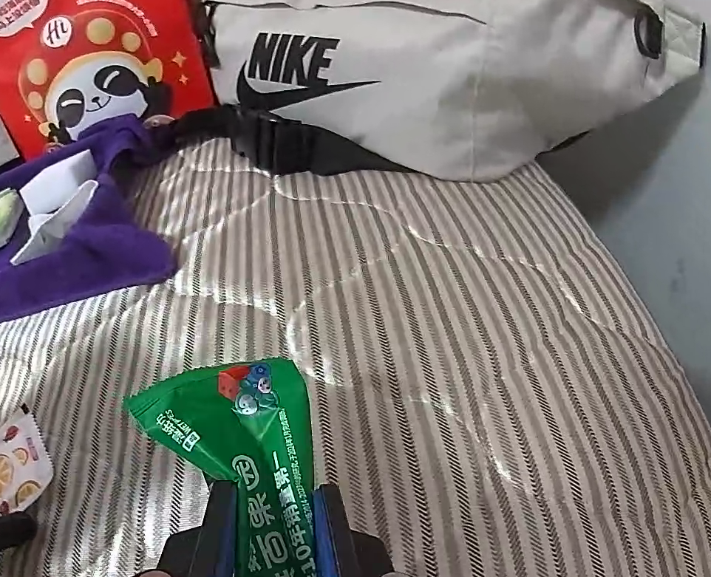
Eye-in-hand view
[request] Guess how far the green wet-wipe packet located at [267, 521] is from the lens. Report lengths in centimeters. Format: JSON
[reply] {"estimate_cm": 10.3}
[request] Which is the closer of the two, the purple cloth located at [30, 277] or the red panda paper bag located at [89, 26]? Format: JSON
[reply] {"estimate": "purple cloth"}
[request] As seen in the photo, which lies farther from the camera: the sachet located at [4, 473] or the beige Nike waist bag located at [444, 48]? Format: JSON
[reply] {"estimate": "beige Nike waist bag"}
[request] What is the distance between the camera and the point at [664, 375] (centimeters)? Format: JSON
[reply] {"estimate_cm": 18.9}
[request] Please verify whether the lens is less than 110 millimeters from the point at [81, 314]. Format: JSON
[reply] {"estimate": false}
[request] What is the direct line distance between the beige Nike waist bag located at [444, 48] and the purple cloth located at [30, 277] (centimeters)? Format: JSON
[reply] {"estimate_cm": 28.8}
